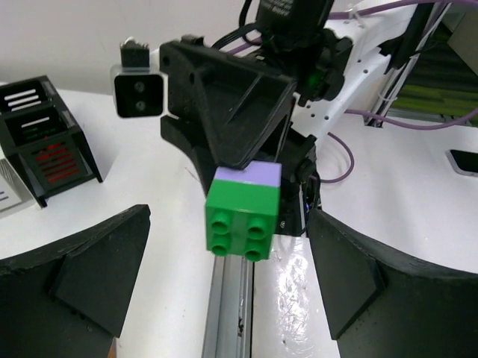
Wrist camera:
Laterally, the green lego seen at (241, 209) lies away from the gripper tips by 0.007 meters to the right.
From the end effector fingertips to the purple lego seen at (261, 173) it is 0.027 meters.
